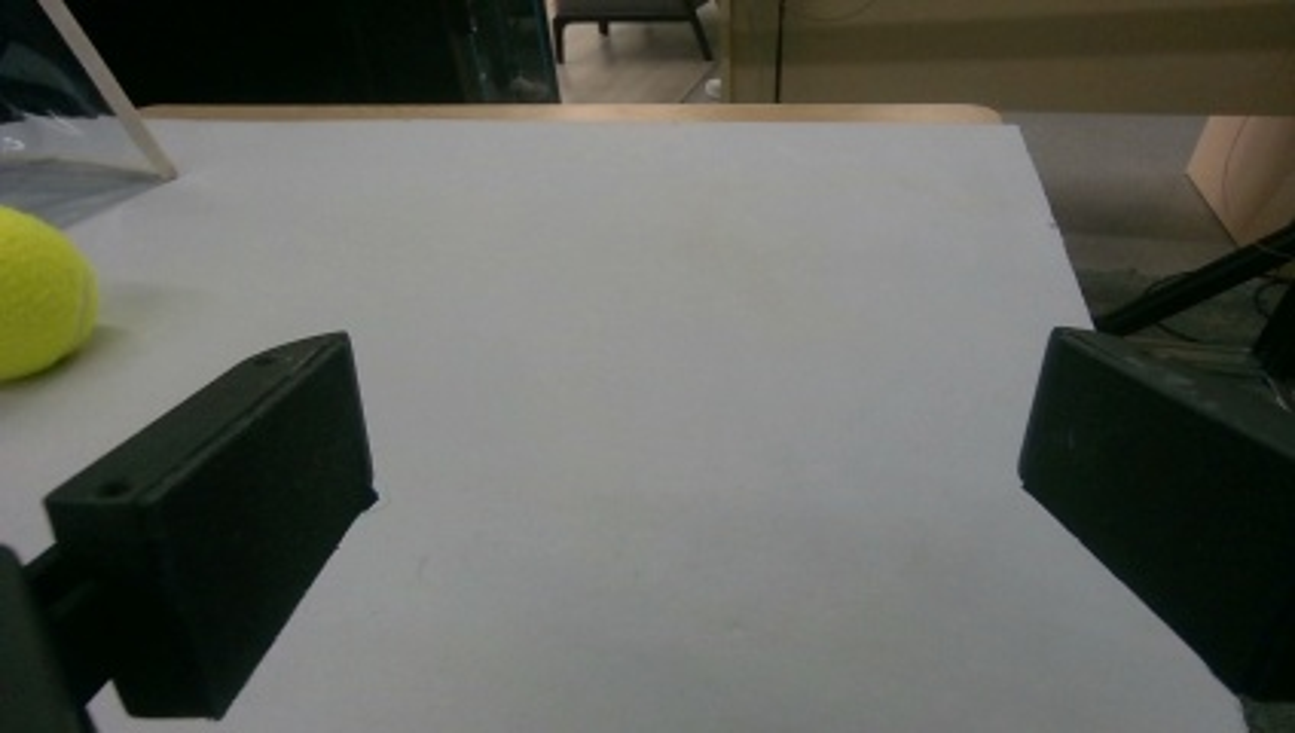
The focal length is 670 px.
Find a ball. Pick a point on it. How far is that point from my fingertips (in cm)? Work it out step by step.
Where the fingertips would meet: at (698, 404), depth ≈ 11.2 cm
Ball: at (38, 288), depth ≈ 23.7 cm
Ahead = object depth − fingertip depth = 23.7 − 11.2 = 12.5 cm
Right of the fingertips ≈ -22.8 cm
Down from the fingertips ≈ -3.4 cm
Distance = √(ahead² + right² + down²) = √(12.5² + (-22.8)² + (-3.4)²) = 26.2 cm
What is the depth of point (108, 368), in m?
0.260
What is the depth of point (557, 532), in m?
0.174
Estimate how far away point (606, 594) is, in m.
0.158
